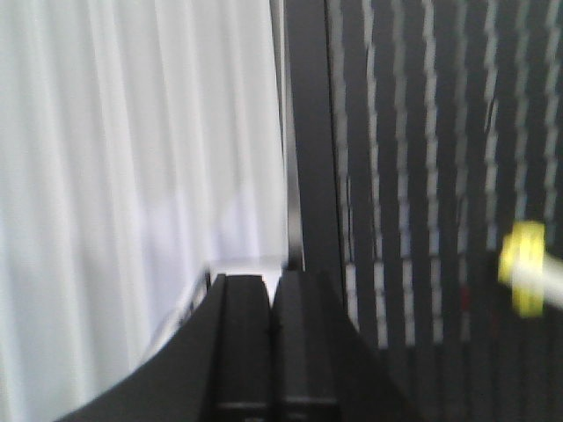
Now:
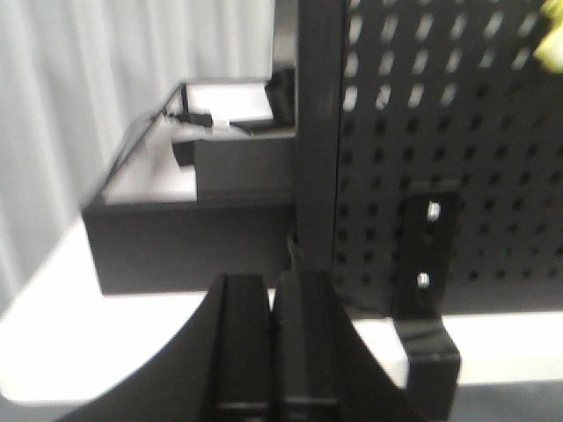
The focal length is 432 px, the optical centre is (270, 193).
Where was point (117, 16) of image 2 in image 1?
[150, 206]
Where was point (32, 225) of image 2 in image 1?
[51, 413]
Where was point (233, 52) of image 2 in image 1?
[252, 229]
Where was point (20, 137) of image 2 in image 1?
[51, 321]
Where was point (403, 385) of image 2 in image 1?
out of view
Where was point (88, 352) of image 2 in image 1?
out of view
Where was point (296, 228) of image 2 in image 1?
out of view
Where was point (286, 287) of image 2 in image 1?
on the gripper
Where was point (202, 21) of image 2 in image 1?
[224, 205]
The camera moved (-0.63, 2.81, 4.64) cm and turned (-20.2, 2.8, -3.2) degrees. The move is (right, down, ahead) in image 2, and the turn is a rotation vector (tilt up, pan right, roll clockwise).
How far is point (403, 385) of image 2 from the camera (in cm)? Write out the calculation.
In image 1: out of view, so can't triangulate
Estimated depth ≈ 25.3 cm
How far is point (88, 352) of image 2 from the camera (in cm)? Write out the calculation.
In image 1: out of view, so can't triangulate
Estimated depth ≈ 26.1 cm
